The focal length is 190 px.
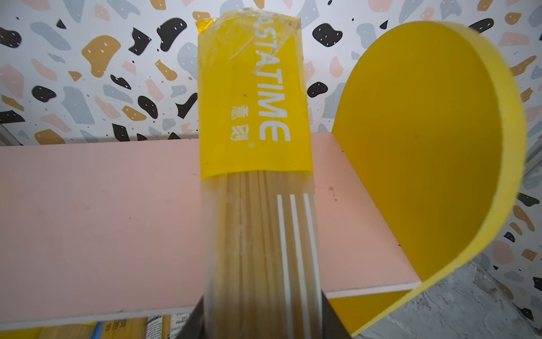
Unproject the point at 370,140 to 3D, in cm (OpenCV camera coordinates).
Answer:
(9.8, -3.3, 18.1)

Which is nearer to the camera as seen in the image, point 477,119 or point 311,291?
point 311,291

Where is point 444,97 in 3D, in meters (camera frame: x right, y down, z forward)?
(0.104, -0.044, 0.111)

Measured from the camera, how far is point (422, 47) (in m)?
0.124

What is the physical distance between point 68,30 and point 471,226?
0.504 metres

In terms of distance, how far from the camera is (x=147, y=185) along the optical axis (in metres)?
0.205

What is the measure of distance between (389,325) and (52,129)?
2.775 feet

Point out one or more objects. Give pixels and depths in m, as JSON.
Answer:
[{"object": "yellow PASTATIME pack", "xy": [252, 102], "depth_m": 0.095}]

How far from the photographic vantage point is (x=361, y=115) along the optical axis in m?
0.193

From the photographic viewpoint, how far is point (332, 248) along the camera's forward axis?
153 mm

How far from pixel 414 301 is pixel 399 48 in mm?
596

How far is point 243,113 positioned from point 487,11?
46.8 cm

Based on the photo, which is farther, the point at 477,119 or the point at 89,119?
the point at 89,119

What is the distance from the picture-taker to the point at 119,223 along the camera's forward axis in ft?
0.565

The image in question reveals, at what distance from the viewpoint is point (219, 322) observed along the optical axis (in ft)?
0.213

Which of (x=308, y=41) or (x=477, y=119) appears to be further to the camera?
(x=308, y=41)

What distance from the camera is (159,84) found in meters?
0.343

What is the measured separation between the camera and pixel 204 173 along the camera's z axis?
0.086 metres
